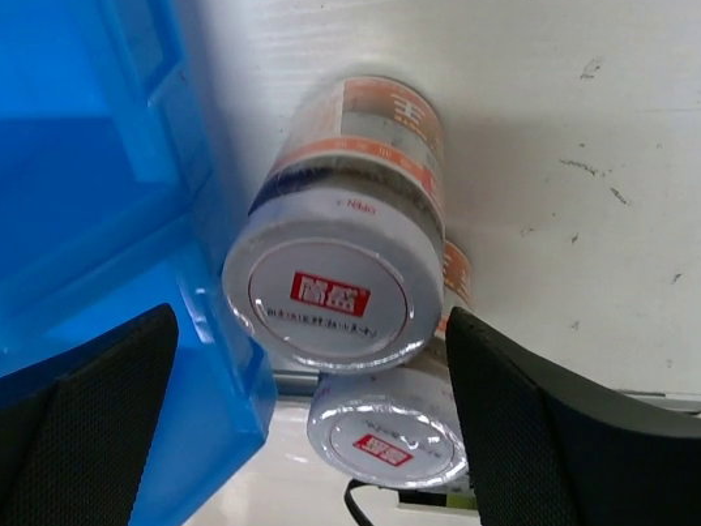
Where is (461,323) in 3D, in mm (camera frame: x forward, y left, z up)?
(134, -29, -16)

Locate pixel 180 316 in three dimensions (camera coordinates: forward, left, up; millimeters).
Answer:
(296, 100, -31)

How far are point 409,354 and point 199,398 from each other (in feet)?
0.583

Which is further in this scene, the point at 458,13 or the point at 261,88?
the point at 261,88

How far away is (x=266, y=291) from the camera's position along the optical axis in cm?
14.0

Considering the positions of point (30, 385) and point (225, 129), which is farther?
point (225, 129)

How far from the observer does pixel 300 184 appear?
134 mm

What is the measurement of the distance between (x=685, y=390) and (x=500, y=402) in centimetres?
23.8

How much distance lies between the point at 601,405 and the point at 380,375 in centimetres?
9.5

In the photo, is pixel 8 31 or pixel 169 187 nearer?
pixel 169 187

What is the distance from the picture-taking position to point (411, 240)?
128 millimetres

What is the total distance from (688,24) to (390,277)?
13.4cm

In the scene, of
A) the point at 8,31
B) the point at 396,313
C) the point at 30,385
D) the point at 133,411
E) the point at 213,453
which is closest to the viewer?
the point at 30,385

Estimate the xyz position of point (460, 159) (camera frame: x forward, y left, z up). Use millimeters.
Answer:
(210, -45, 42)

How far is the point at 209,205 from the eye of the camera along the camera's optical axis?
0.195m

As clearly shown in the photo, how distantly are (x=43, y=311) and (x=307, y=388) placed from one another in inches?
7.99

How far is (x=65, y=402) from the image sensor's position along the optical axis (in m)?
0.086

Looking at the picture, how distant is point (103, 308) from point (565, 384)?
0.282m

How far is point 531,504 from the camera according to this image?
3.41 inches

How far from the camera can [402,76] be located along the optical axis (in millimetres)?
192

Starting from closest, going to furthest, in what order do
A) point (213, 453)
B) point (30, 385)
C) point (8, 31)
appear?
point (30, 385) → point (8, 31) → point (213, 453)

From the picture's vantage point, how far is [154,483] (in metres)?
0.250

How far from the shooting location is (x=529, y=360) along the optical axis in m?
0.103
